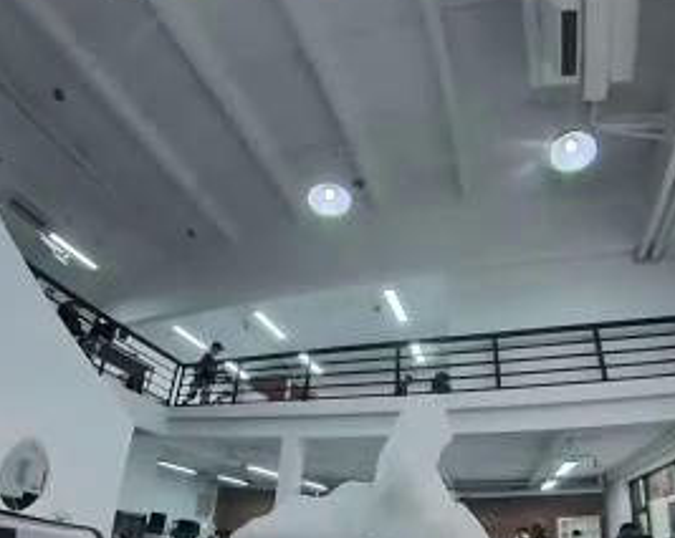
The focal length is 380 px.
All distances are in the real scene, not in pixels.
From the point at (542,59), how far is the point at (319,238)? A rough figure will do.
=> I'd say 423 cm.
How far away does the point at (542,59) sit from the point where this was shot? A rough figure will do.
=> Somewhere near 339 cm.
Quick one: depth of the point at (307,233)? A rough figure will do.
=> Roughly 675 cm from the viewpoint.
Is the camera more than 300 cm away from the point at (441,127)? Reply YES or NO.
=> YES
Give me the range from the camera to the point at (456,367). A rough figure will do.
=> The depth is 463 cm.
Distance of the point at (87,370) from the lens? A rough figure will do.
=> Close to 310 cm.
